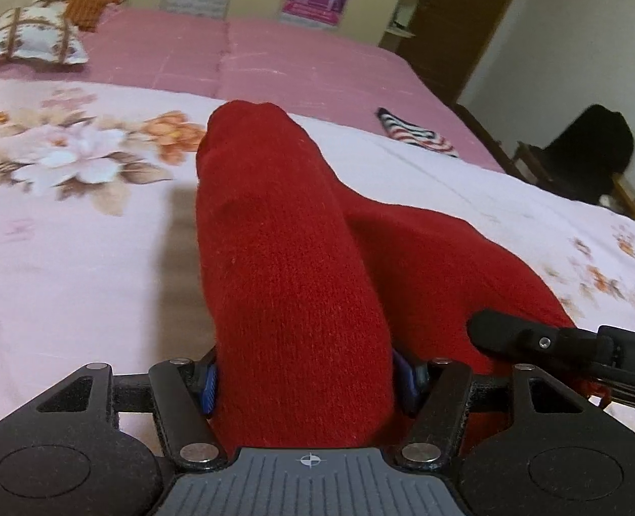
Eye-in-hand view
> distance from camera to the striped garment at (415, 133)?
about 43.1 inches
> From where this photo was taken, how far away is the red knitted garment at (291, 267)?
about 4.9 inches
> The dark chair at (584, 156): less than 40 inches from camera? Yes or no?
no
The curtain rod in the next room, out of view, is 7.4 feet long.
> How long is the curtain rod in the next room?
7.4 feet
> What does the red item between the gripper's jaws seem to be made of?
It seems to be made of knitted yarn.
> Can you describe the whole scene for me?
A black and grey gripper is in front of a folded red knitted item lying on a white bedspread with a flower print. Behind it is a pink-covered surface with a small striped item on it and a patterned cushion at the far left. A dark chair-like shape stands against a pale wall on the right.
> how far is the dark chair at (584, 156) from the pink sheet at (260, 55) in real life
about 81.0 inches
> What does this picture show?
It shows a gripper at a folded red knitted item on a flower-patterned bedspread in a bedroom.
